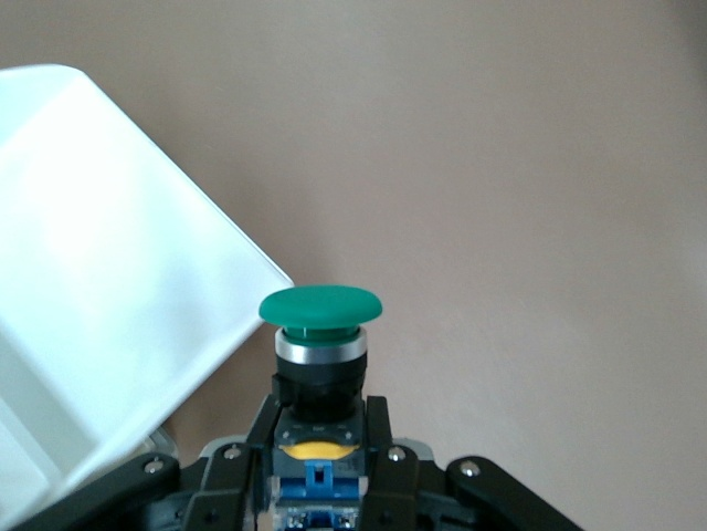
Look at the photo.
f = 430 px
> farther from camera: the button located at column 322, row 308 than point column 265, row 185? Return JSON.
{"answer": false}
> How far from the camera would you say point column 112, row 345 is in metres? Return JSON.
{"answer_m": 0.324}
> Has point column 439, row 174 got more than 0.9 m of space between it and the camera? Return JSON.
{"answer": false}
> I wonder if point column 599, row 480 is further away from the camera than point column 286, row 71. Return JSON.
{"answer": false}
> distance camera point column 292, row 196
Give it in metres. Return JSON.
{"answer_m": 0.406}
> Depth reading at point column 317, row 40 in metres? Return JSON.
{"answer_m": 0.432}
> How far is point column 317, row 40 from point column 286, row 71 in metres? Return JSON.
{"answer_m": 0.046}
